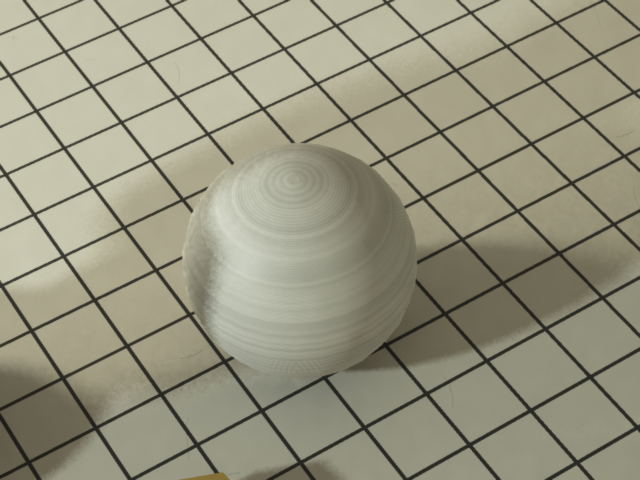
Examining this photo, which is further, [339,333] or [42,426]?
[42,426]

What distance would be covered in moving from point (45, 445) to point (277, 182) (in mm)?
104

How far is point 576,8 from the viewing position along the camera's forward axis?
59.7cm

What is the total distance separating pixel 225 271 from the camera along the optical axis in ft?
1.489

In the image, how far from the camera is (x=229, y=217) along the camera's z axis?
0.456 metres

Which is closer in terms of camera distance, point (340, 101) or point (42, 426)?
point (42, 426)

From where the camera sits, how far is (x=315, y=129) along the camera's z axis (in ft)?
1.846

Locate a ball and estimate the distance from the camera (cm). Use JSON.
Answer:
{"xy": [299, 260], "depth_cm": 44.7}

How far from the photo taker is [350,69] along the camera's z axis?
58.1 cm

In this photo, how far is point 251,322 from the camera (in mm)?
455

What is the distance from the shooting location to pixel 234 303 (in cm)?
45.5

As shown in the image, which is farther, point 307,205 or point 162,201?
point 162,201

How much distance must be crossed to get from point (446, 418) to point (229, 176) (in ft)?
0.306

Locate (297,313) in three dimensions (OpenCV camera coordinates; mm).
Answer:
(-6, 20, 450)

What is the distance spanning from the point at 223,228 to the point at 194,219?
0.016m

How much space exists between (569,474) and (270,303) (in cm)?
9.7

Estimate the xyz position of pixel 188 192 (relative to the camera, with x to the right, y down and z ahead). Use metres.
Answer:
(-0.043, -0.015, 0.546)

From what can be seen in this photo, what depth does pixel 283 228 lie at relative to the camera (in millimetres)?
449
